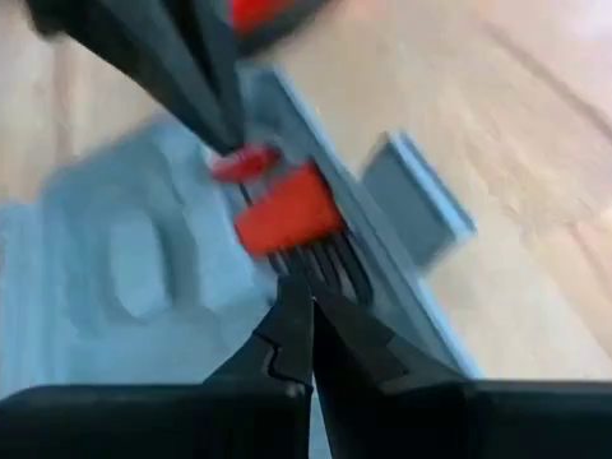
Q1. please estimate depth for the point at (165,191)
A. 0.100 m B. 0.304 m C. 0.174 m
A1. C

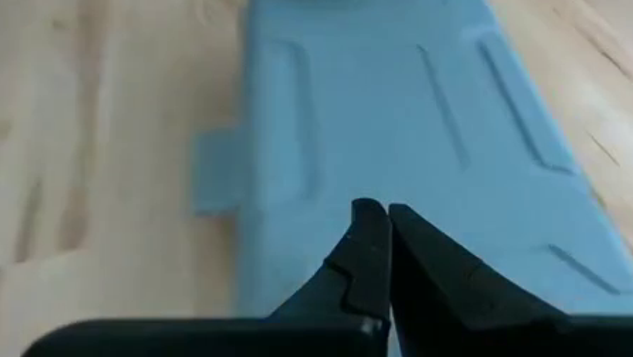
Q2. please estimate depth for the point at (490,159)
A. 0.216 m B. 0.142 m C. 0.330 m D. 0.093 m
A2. B

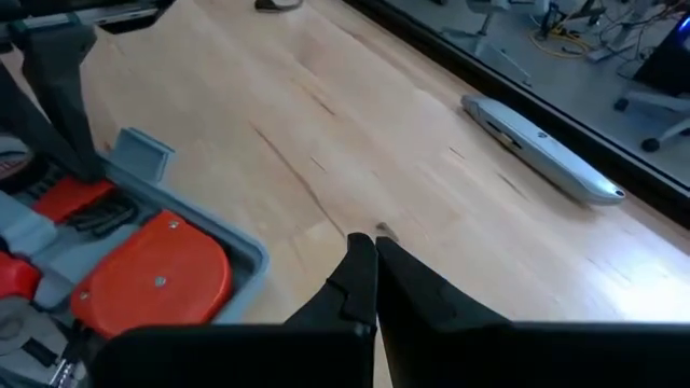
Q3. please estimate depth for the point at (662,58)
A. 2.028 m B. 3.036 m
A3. A

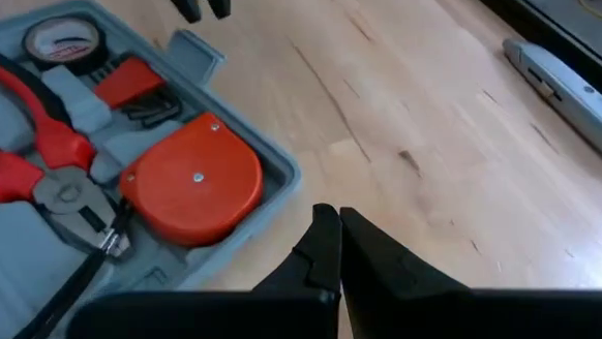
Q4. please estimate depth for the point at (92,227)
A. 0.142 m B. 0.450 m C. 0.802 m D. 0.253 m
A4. A

